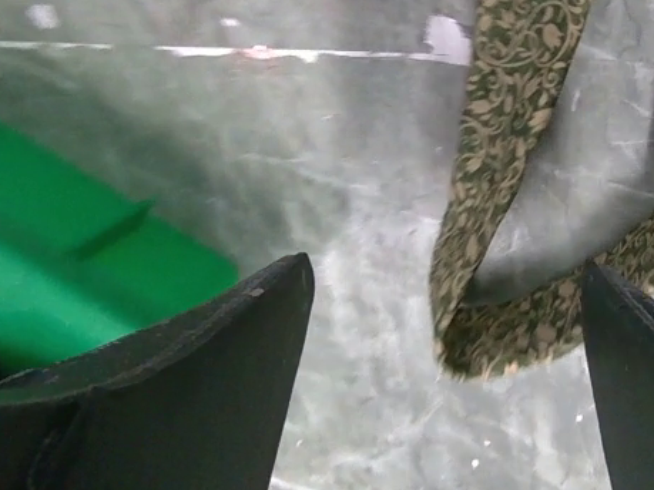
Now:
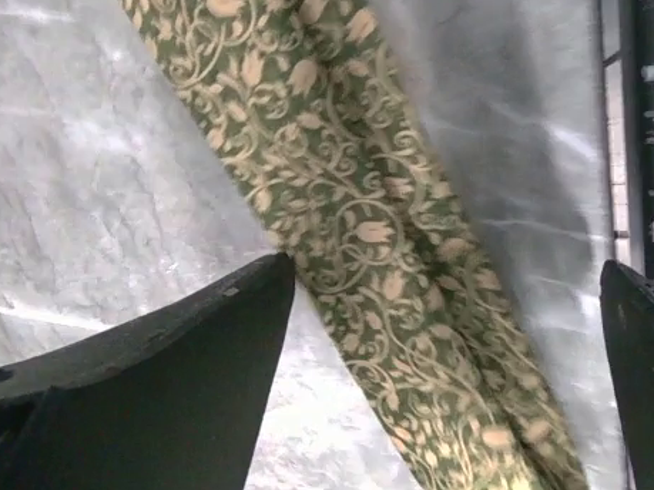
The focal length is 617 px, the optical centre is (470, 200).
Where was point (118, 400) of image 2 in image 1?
on the gripper
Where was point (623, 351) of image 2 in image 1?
on the gripper
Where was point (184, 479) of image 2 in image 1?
on the gripper
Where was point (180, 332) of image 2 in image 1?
on the gripper
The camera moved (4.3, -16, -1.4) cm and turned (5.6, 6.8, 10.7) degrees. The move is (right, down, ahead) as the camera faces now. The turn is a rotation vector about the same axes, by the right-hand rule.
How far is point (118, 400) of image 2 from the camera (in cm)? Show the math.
Match in image 1: it moves with the camera, so can't triangulate
Depth: about 7.6 cm
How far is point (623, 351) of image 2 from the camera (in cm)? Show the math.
Match in image 1: it moves with the camera, so can't triangulate
Depth: about 12.4 cm
